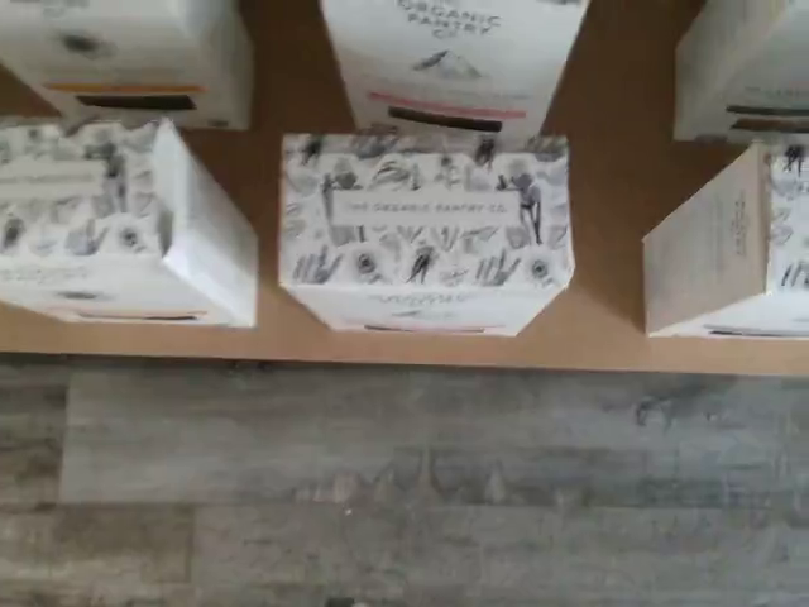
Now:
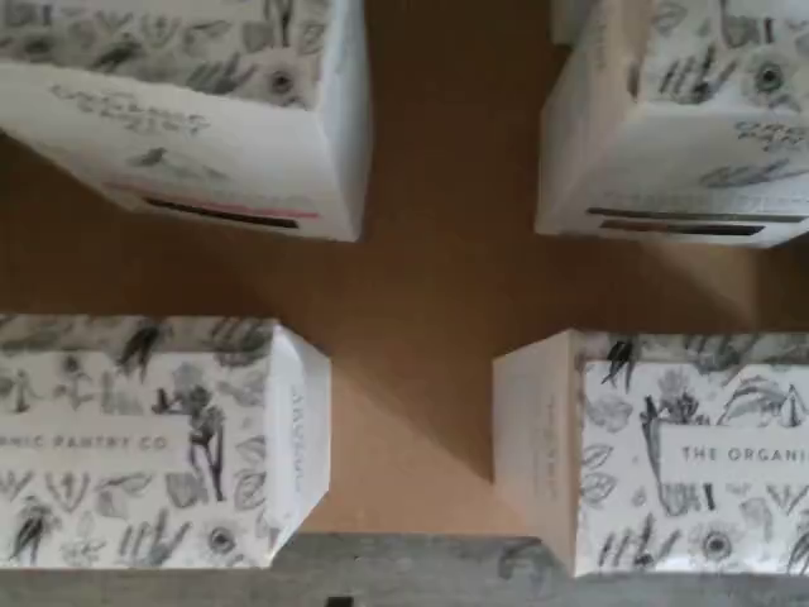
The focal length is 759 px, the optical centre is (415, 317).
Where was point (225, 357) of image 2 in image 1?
[540, 156]
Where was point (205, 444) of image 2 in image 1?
[529, 208]
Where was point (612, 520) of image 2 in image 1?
[791, 255]
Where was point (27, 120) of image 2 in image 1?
[360, 31]
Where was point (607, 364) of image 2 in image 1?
[785, 158]
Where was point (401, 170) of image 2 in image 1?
[567, 92]
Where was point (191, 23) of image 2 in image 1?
out of view
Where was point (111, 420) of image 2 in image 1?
[471, 194]
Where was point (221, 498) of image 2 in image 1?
[540, 243]
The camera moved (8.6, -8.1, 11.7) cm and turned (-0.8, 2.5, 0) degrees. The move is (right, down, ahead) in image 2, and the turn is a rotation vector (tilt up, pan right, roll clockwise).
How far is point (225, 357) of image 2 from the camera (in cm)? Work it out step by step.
In image 1: (540, 156)
Lens distortion: small
Without the rotation = (540, 156) rotated by (0.8, -2.5, 0) degrees = (507, 146)
Shift in x = 507 - 225 = 282 px
Pixels from centre = 507 - 415 = 92 px
Depth = (focal length · move right - pixels from centre · move ahead) / shift = (759 · 8.6 - 92 · 11.7) / 282 = (6527.4 - 1076.4) / 282 = 5451 / 282 = 19.3 cm
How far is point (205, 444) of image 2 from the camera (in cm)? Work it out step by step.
In image 1: (529, 208)
Lens distortion: small
Without the rotation = (529, 208) rotated by (0.8, -2.5, 0) degrees = (496, 198)
Shift in x = 496 - 205 = 291 px
Pixels from centre = 496 - 415 = 81 px
Depth = (focal length · move right - pixels from centre · move ahead) / shift = (759 · 8.6 - 81 · 11.7) / 291 = (6527.4 - 947.7) / 291 = 5579.7 / 291 = 19.2 cm
